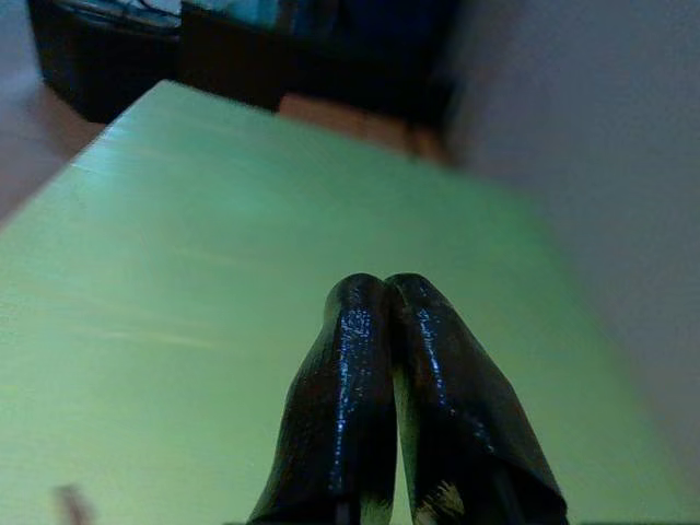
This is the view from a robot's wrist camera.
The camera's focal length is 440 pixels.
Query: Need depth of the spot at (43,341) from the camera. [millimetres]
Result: 216
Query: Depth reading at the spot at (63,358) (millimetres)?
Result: 213
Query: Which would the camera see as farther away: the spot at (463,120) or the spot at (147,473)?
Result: spot at (463,120)
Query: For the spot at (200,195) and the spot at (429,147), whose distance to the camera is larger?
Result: spot at (429,147)
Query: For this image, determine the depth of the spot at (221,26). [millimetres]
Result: 792
